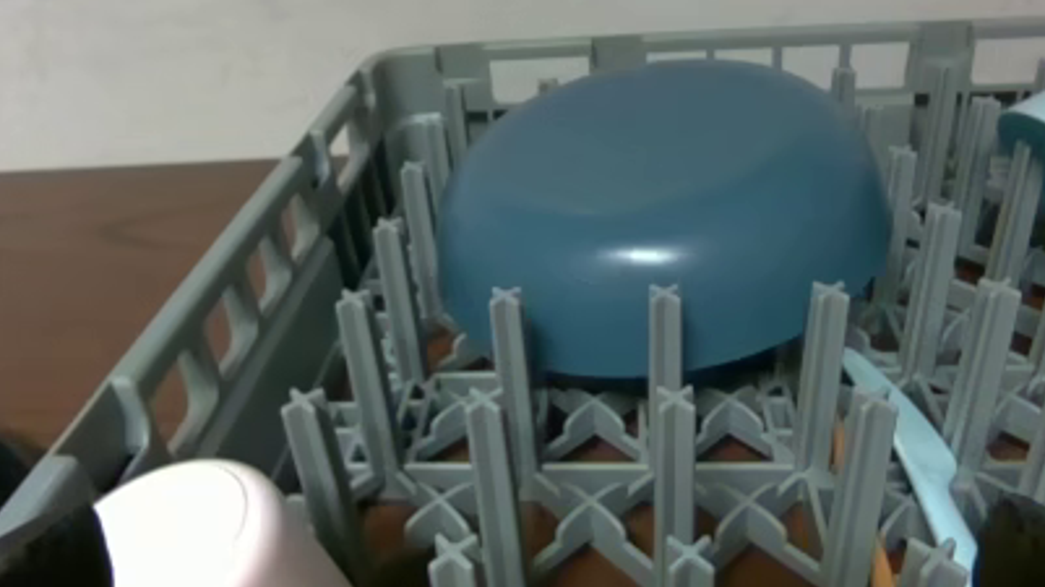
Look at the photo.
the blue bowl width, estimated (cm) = 17.3
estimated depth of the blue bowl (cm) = 31.7
